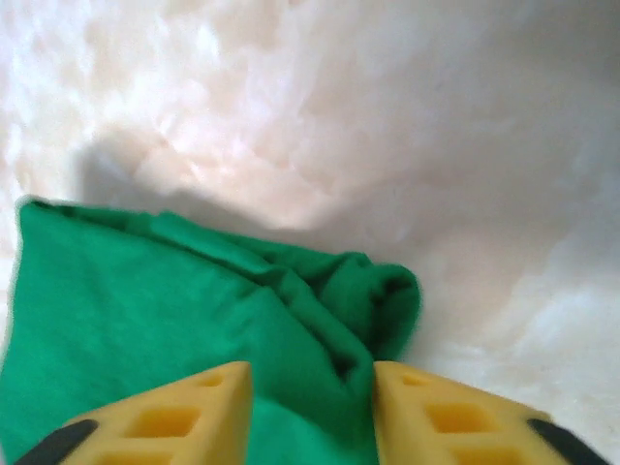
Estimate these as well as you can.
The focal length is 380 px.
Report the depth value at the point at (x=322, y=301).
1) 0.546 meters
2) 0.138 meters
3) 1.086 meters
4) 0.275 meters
2) 0.138 meters
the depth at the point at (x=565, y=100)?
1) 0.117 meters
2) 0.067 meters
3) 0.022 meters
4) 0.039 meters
1) 0.117 meters
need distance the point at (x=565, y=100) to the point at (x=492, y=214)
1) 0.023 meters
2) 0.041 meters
2) 0.041 meters
